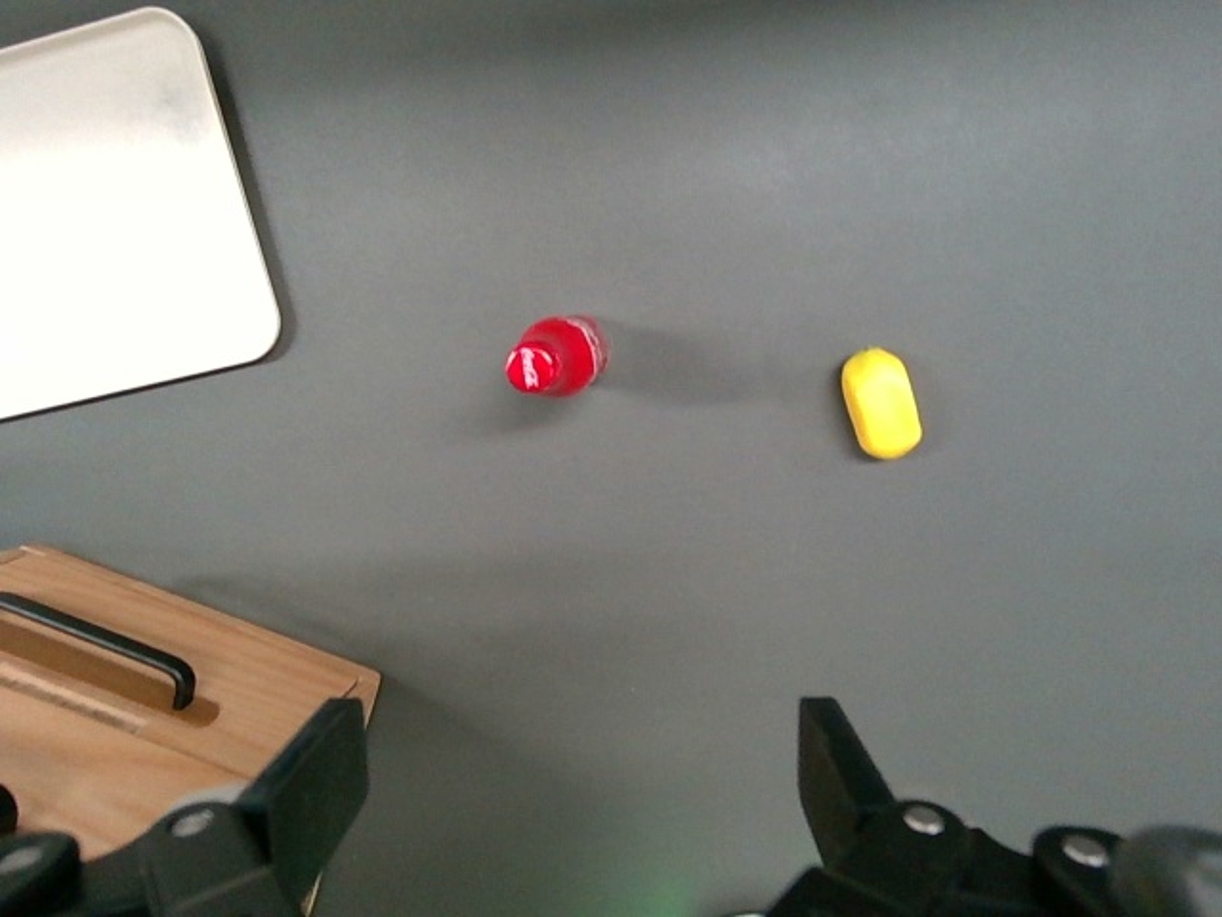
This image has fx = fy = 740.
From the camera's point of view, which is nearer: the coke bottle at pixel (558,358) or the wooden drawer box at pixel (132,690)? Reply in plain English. Looking at the coke bottle at pixel (558,358) and the wooden drawer box at pixel (132,690), the camera sits closer to the coke bottle.
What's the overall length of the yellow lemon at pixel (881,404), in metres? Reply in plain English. In the real world, the longest dimension of the yellow lemon at pixel (881,404) is about 0.082 m.
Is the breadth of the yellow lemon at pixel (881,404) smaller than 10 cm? yes
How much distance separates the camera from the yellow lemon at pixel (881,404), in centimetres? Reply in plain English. In camera coordinates, the yellow lemon at pixel (881,404) has a depth of 51.6 cm.
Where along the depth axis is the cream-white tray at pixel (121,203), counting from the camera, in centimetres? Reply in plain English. Measured from the camera, the cream-white tray at pixel (121,203) is 58.1 cm away.
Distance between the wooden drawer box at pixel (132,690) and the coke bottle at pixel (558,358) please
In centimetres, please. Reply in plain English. A string stretched from the wooden drawer box at pixel (132,690) to the coke bottle at pixel (558,358) would measure 39.1 cm.
